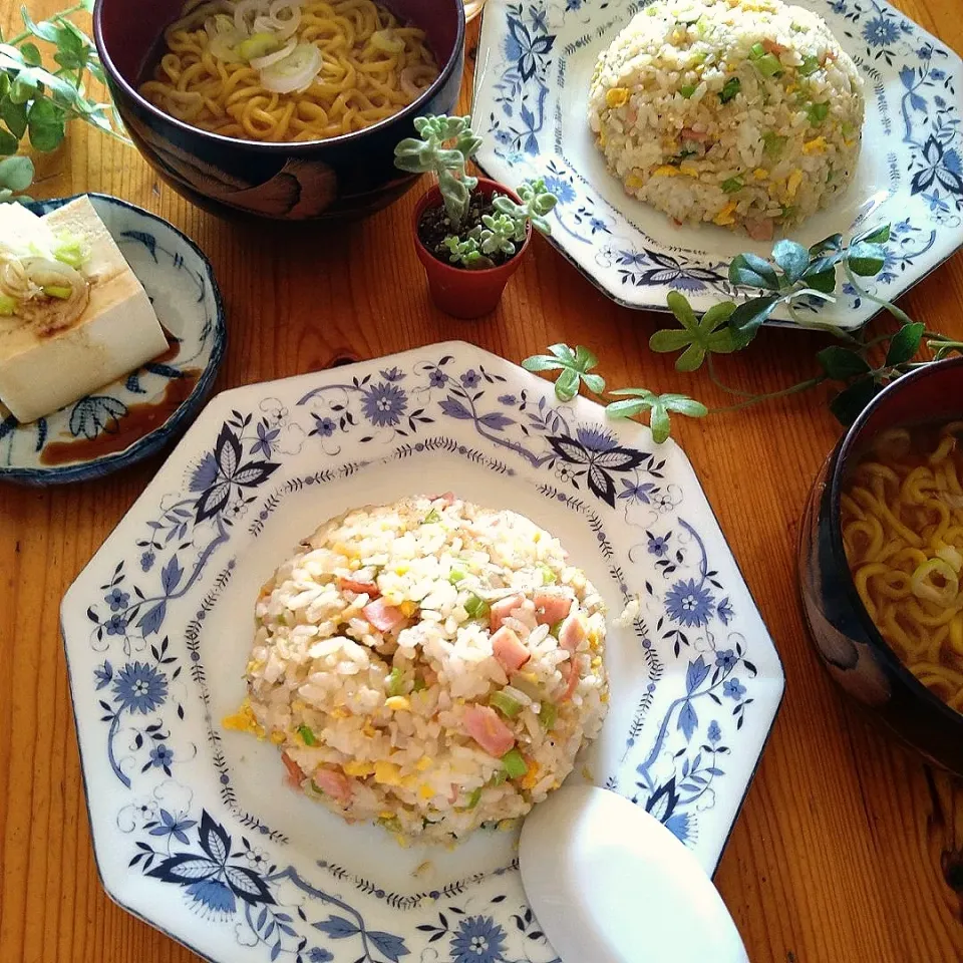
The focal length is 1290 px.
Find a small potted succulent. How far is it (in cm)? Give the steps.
Position in the image: (466, 218)
Endpoints: (440, 117), (493, 308)
Apparent size = sqrt((493 - 440)**2 + (308 - 117)**2) = 198 px
Actual size ~ 7.2 cm
Distance = focal length * actual size / apparent size = 1290 * 7.2 / 198 = 46.9 cm
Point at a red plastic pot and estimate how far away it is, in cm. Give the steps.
Position in the image: (463, 280)
Endpoints: (469, 318), (478, 178)
Apparent size = sqrt((478 - 469)**2 + (318 - 178)**2) = 140 px
Actual size ~ 5.3 cm
Distance = focal length * actual size / apparent size = 1290 * 5.3 / 140 = 48.8 cm
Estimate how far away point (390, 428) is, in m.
0.460
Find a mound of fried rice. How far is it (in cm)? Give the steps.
Position in the image: (426, 666)
Endpoints: (249, 678), (601, 654)
Apparent size = sqrt((601 - 249)**2 + (678 - 654)**2) = 353 px
Actual size ~ 11.2 cm
Distance = focal length * actual size / apparent size = 1290 * 11.2 / 353 = 40.9 cm
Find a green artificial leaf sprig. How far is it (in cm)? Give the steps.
Position in the image: (630, 400)
Endpoints: (526, 358), (702, 416)
Apparent size = sqrt((702 - 526)**2 + (416 - 358)**2) = 185 px
Actual size ~ 6.6 cm
Distance = focal length * actual size / apparent size = 1290 * 6.6 / 185 = 46.0 cm
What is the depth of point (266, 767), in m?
0.422
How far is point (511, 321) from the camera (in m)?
0.508
